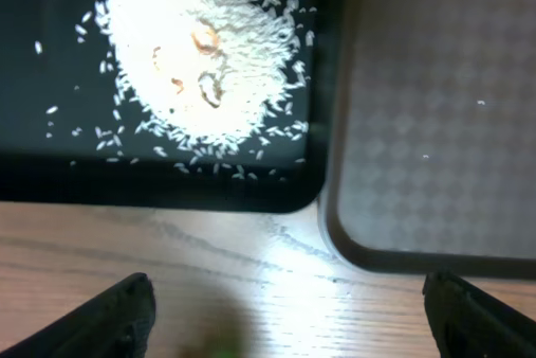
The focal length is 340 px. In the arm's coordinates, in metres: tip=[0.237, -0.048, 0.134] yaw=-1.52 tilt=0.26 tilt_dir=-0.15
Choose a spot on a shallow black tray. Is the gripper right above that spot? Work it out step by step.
Shallow black tray: pixel (7, 165)
Where the gripper would land: (274, 175)
Error right in the image ≈ -0.178 m
Error up in the image ≈ 0.005 m
Image right, in the arm's axes = (cos(yaw), sin(yaw)) = (cos(-1.52), sin(-1.52)) = (0.051, -0.999)
Image up, in the arm's axes = (-sin(yaw), cos(yaw)) = (0.999, 0.051)
Move = error right × image right + error up × image up = -0.178 × (0.051, -0.999) + 0.005 × (0.999, 0.051) = (-0.004, 0.178) m
New position = tip + move = (0.237, -0.048) + (-0.004, 0.178) = (0.233, 0.130) m
Length of the move = √((-0.004)² + 0.178²) = 0.178 m
Lined up (within 0.02 m)? 0.178 ≥ 0.02, so no
